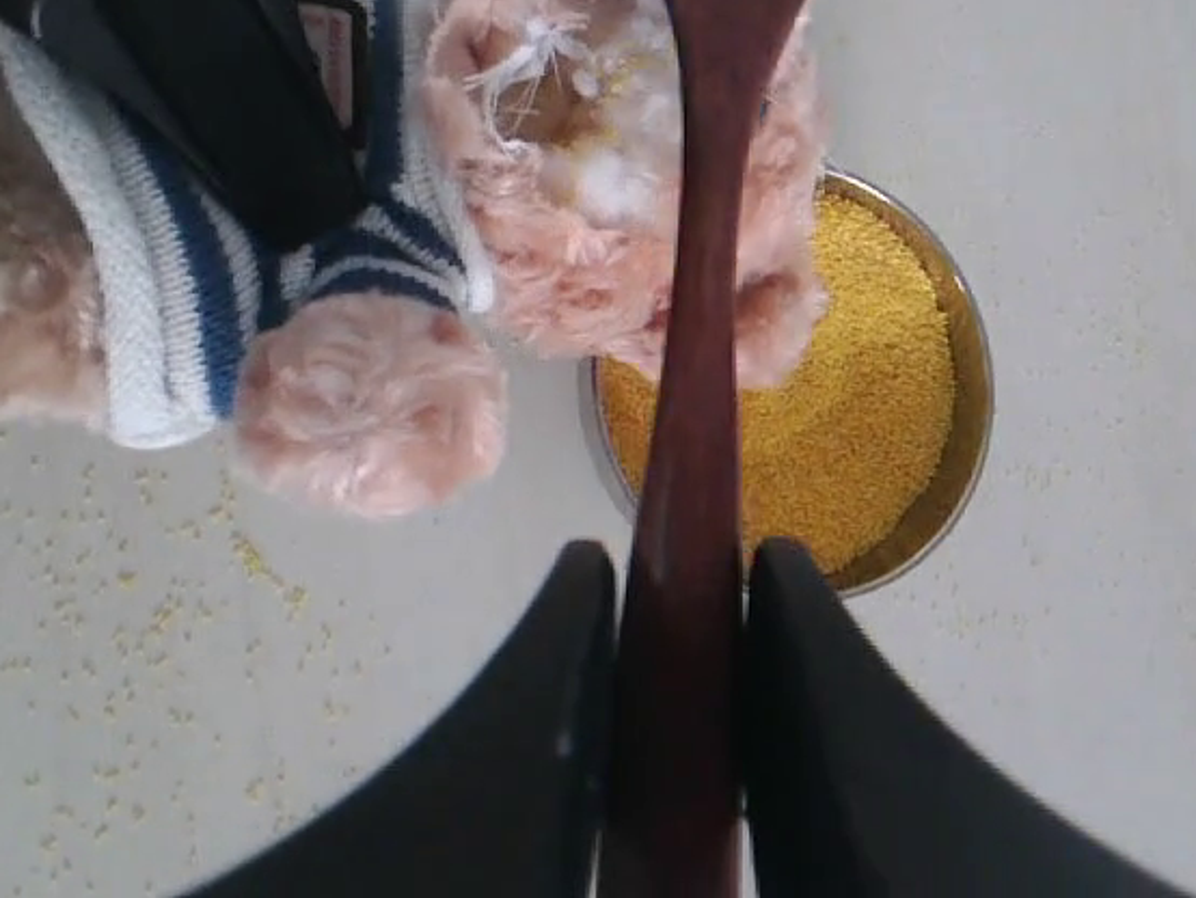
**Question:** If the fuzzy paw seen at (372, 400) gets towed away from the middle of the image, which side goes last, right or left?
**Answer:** Right

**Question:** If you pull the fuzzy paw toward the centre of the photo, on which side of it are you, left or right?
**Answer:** Right

